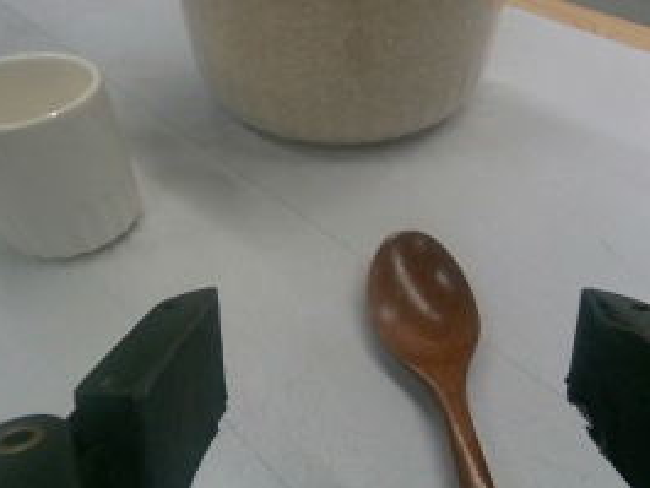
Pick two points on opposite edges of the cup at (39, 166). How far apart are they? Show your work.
Actual size ≈ 8.6 cm
Endpoints: (1, 60), (70, 254)
Size in the image = √((70 − 1)² + (254 − 60)²) = 206 px
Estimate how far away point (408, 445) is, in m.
0.180
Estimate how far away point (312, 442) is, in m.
0.181
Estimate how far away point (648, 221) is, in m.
0.256
